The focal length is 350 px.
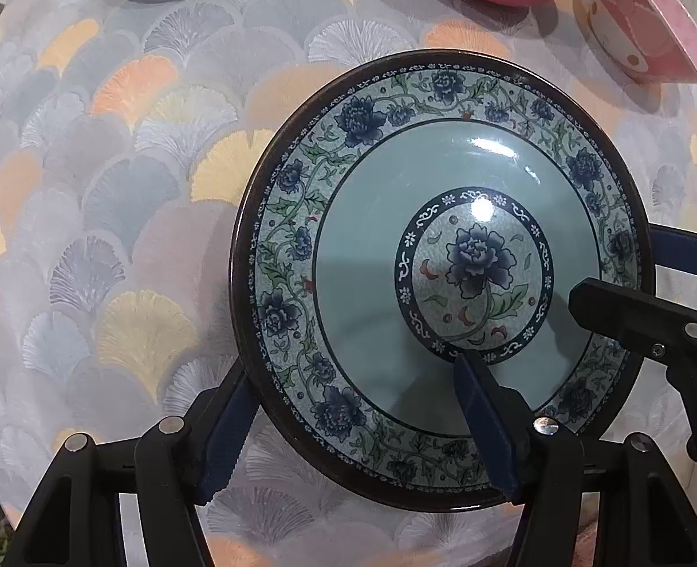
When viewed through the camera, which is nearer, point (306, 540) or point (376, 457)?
point (376, 457)

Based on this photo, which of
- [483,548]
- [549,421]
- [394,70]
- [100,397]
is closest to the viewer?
[549,421]

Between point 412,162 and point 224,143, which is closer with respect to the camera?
point 412,162

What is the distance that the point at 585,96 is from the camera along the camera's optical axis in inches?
6.68

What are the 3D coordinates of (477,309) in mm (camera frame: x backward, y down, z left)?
(-131, 10, -50)

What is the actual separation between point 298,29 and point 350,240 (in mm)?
127

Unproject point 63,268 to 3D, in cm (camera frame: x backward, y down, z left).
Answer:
(-13.9, -0.6, 14.8)

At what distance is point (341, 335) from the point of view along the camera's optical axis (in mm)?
124

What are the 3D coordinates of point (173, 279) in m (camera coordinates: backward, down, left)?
(-0.145, -0.001, 0.079)

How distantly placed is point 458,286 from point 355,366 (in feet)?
0.161

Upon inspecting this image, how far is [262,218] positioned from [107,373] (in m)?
0.116

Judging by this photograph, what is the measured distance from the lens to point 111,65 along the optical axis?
0.466 ft

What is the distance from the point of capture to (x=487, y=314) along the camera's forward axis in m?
0.131

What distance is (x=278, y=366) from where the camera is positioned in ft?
0.378

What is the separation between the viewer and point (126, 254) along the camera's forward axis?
0.143 metres

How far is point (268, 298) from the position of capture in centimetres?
11.7

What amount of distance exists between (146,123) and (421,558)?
0.918 ft

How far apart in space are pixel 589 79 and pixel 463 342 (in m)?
0.207

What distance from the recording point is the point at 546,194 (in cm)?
12.9

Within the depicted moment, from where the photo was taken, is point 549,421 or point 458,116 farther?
point 458,116

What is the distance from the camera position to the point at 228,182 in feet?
0.488

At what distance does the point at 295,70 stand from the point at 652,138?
0.849 feet

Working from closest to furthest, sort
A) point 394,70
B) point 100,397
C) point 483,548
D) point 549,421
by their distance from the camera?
point 549,421 → point 394,70 → point 100,397 → point 483,548
